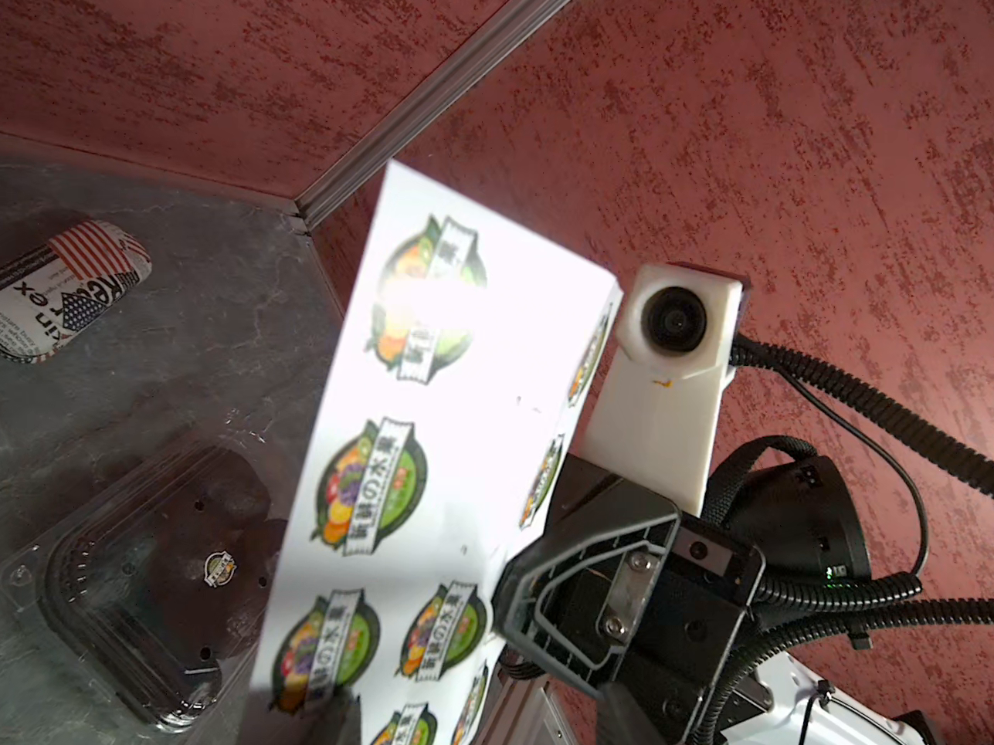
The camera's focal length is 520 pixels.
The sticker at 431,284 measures 0.017 meters across.
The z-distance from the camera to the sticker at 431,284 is 0.087 meters.
